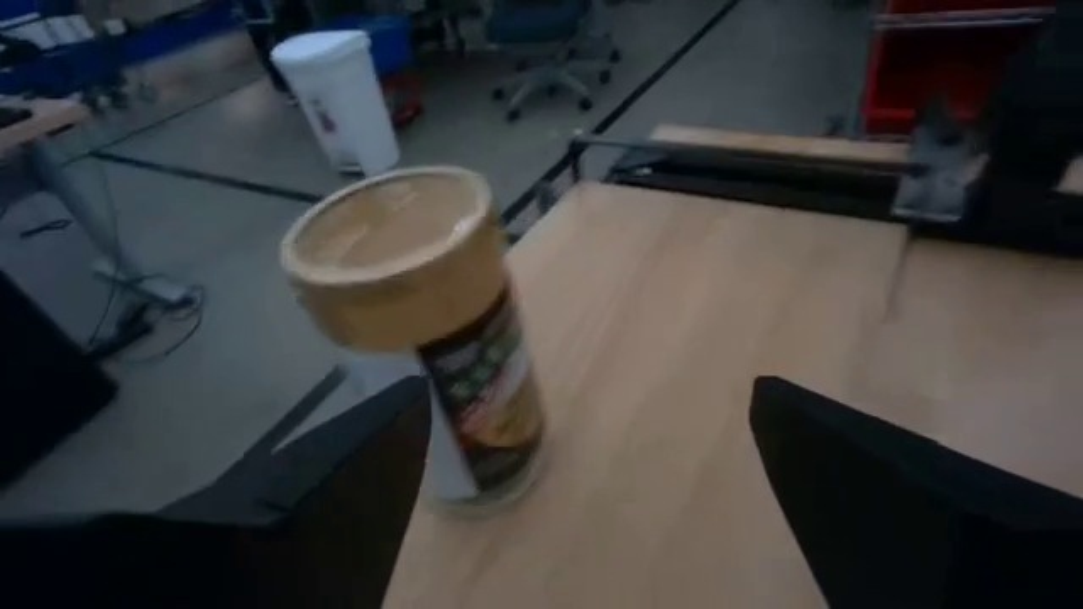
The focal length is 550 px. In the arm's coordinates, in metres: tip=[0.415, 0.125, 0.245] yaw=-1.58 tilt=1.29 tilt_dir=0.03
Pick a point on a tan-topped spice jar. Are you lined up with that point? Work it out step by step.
Tan-topped spice jar: pixel (432, 340)
Going straight down, the gripper lands: below the image
Gap right in the image ≈ -0.039 m
Gap up in the image ≈ 0.032 m
Image right, in the arm's axes = (cos(yaw), sin(yaw)) = (cos(-1.58), sin(-1.58)) = (-0.009, -1.000)
Image up, in the arm's axes = (-sin(yaw), cos(yaw)) = (1.000, -0.009)
Move = gap right × image right + gap up × image up = -0.039 × (-0.009, -1.000) + 0.032 × (1.000, -0.009) = (0.032, 0.039) m
New position = tip + move = (0.415, 0.125) + (0.032, 0.039) = (0.447, 0.164) m
Length of the move = √(0.032² + 0.039²) = 0.050 m
Lined up (within 0.02 m)? 0.050 ≥ 0.02, so no
